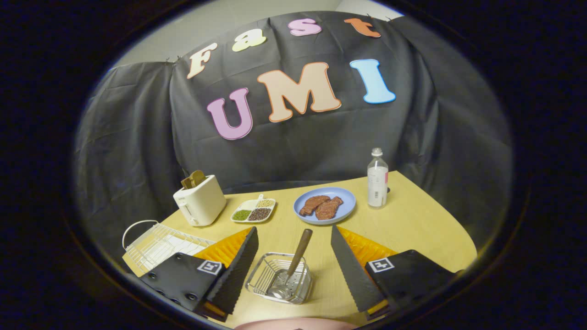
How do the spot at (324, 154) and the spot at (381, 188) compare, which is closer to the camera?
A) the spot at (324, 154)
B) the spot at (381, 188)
B)
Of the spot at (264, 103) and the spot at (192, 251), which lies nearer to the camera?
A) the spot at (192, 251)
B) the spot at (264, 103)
A)
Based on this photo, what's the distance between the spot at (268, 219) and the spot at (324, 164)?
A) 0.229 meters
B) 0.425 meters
B)
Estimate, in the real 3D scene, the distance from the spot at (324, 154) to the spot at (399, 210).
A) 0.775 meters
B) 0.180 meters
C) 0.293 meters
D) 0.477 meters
D)
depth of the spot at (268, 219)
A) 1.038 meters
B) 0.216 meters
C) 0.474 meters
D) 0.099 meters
C)
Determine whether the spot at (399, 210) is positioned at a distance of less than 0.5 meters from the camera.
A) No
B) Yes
B)
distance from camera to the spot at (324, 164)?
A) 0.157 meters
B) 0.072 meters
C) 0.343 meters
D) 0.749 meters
D)
